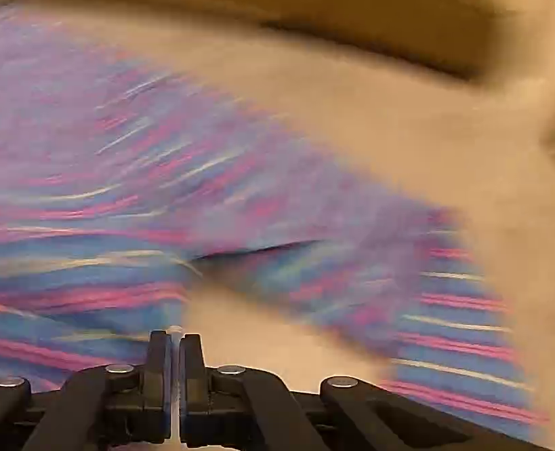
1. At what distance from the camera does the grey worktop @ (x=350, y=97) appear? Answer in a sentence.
The grey worktop @ (x=350, y=97) sits about 17.4 inches away.
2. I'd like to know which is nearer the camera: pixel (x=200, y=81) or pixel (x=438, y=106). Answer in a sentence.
That's pixel (x=200, y=81).
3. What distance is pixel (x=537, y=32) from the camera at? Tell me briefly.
60.7 inches or so.
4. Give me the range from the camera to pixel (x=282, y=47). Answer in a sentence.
It's 19.4 inches away.
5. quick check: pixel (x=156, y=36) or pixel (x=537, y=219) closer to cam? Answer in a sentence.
Pixel (x=537, y=219) is nearer.
